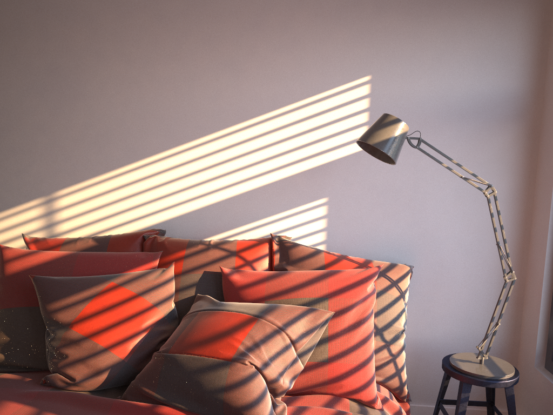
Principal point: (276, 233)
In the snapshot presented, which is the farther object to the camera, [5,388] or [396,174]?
[396,174]

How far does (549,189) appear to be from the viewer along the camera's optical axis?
234 centimetres

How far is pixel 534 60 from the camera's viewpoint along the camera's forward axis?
7.93 feet

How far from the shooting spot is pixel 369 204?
2.58m

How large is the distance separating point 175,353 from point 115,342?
1.00 ft

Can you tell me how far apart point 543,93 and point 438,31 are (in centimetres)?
62

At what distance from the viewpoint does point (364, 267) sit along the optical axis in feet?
7.73

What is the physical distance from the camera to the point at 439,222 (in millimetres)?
2559

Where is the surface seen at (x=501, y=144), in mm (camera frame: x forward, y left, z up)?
(2481, -1167, 466)

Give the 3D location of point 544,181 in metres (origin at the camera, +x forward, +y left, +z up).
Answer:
(2.39, -1.34, 0.26)

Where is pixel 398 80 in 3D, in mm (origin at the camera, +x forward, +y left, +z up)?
(2486, -636, 795)

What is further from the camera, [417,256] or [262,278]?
[417,256]

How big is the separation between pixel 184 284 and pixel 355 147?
44.8 inches

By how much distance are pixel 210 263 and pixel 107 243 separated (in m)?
0.57

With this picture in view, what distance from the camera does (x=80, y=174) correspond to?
8.83ft

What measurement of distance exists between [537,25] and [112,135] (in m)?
2.29

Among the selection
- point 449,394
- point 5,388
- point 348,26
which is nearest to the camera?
point 5,388

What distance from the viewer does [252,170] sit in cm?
261

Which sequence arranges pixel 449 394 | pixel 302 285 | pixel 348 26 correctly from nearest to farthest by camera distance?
pixel 302 285, pixel 348 26, pixel 449 394

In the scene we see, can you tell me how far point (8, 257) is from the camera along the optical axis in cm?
220

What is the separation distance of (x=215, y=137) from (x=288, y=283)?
98 centimetres

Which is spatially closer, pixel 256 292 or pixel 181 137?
pixel 256 292

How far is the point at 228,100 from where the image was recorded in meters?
2.57
